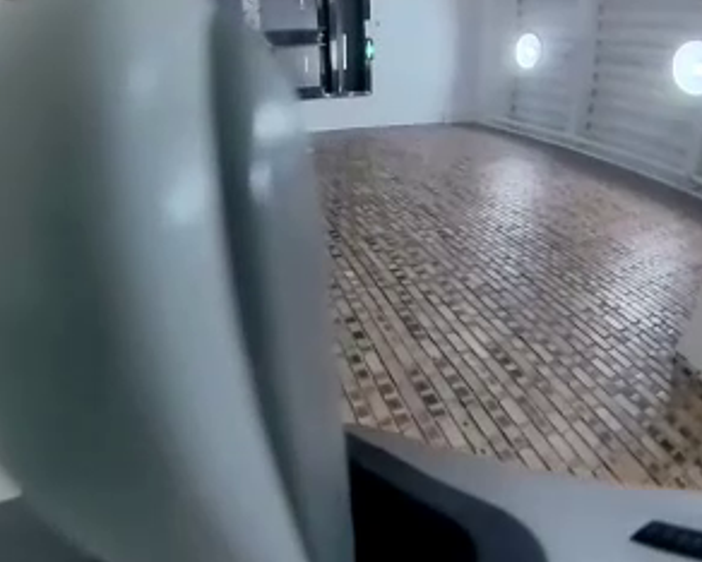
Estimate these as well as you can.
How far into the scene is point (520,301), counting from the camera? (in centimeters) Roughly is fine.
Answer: 169 centimetres.
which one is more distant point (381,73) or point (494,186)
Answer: Point (381,73).
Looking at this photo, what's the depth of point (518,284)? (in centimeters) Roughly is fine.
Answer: 181 centimetres.
